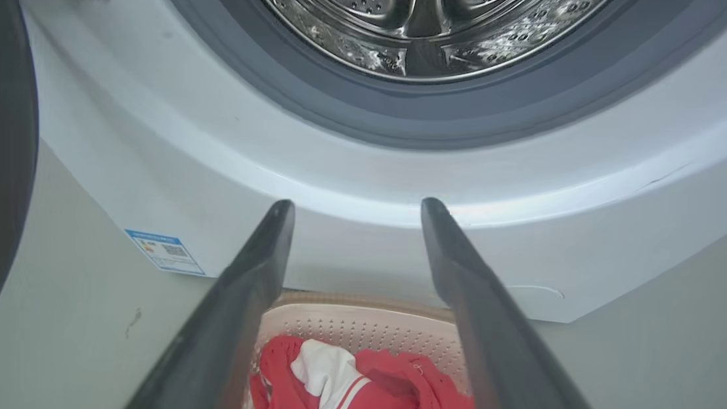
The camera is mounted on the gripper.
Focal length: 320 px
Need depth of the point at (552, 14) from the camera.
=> 43.9 centimeters or so.
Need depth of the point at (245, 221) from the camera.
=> 34.3 centimeters or so.
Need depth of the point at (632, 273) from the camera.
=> 34.3 centimeters or so.
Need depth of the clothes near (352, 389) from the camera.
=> 33.9 centimeters or so.
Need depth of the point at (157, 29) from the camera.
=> 20.6 centimeters or so.
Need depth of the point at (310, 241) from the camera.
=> 35.9 centimeters or so.
